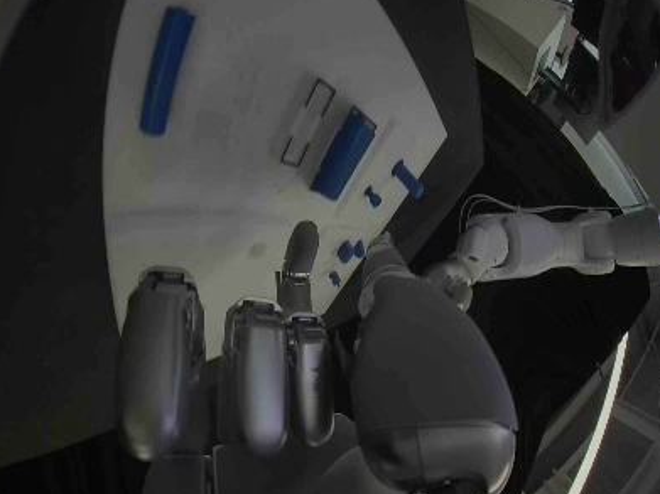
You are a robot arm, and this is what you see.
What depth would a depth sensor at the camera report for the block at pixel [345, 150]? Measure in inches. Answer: Estimated at 6.7 in.
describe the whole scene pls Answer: A wide-angle view looks past gray robotic fingers at a white board on a dark table. Blue parts of different shapes sit on the board, including a long bar and some small pieces, along with a thin dark rectangular outline. A white robot arm reaches in from the right in front of black material, with a bright light strip near the lower right corner.
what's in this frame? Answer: A gray robotic hand is held over a white work surface with several blue parts on it, and a white robot arm is visible off to the right.
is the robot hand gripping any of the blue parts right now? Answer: No, the blue parts are all on the board, not in its grip.
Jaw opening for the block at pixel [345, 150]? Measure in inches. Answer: My estimate is 1.0 in.
